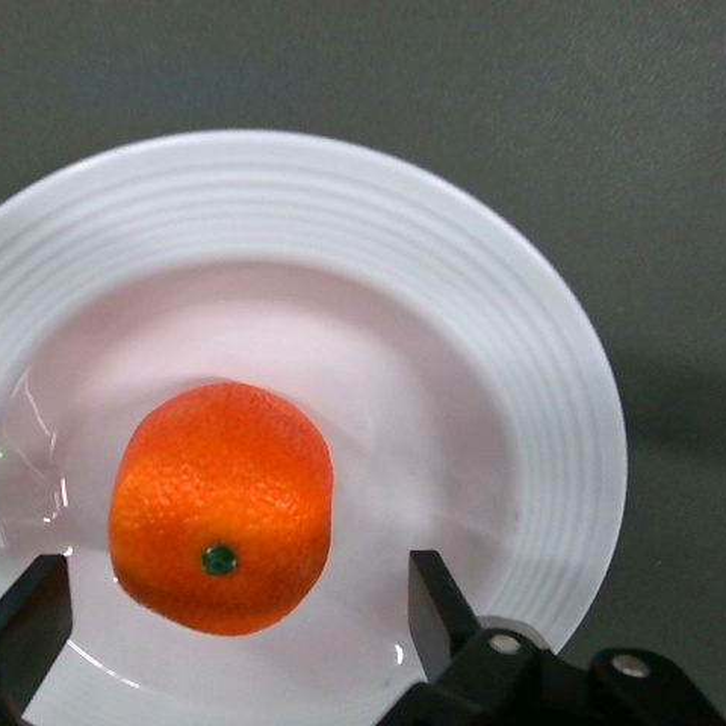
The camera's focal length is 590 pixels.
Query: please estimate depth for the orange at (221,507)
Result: The orange at (221,507) sits about 0.135 meters away.
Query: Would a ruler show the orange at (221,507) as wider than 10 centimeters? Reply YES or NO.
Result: NO.
